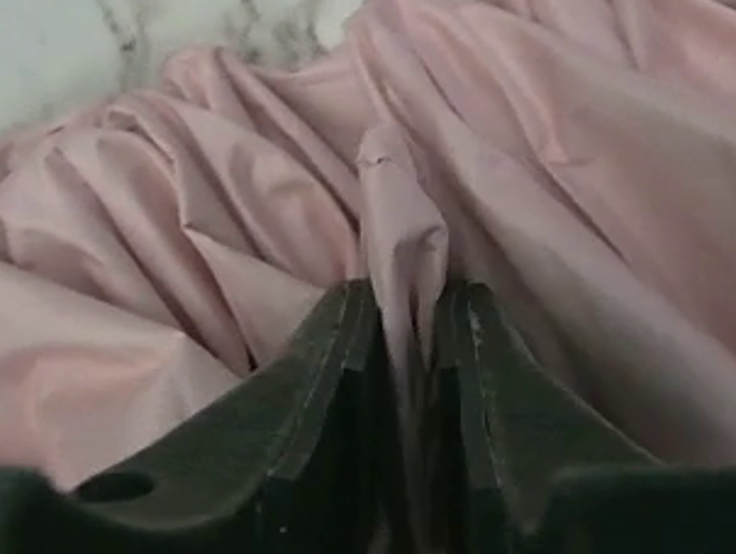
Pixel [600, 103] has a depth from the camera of 14 cm.
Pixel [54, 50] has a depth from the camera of 20 cm.
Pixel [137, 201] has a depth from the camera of 17 cm.
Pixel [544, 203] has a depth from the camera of 14 cm.
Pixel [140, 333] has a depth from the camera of 16 cm.
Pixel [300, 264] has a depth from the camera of 17 cm.
